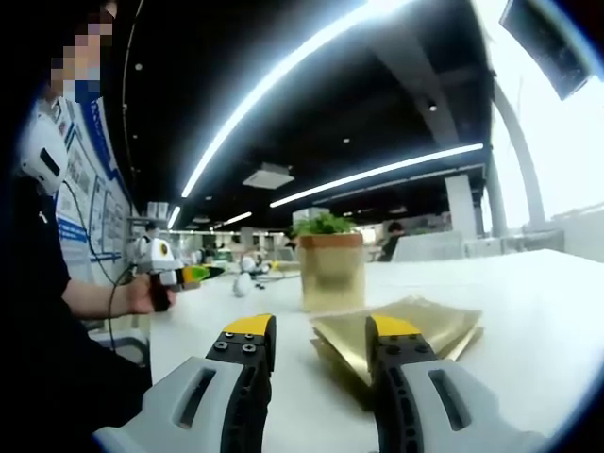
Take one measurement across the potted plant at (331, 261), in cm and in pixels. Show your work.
Physical size ~ 12.9 cm
Edge pixels: (300, 266), (364, 257)
Size in pixels = sqrt((364 - 300)**2 + (266 - 257)**2) = 65 px
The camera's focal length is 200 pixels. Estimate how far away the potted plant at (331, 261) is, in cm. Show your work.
Depth = focal length * physical size / size in pixels = 200 * 12.9 / 65 = 39.7 cm
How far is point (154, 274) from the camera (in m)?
0.272
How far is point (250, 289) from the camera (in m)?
0.588
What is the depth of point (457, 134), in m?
2.838
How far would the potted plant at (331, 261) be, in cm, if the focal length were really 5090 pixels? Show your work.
Depth = focal length * physical size / size in pixels = 5090 * 12.9 / 65 = 1010.2 cm
